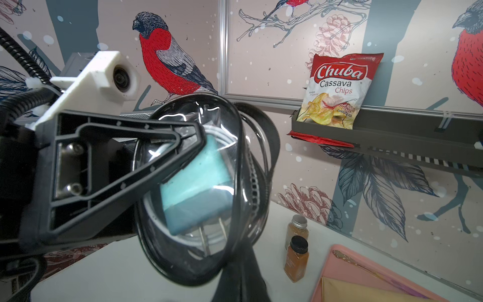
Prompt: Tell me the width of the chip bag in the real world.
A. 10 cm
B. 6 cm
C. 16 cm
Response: C

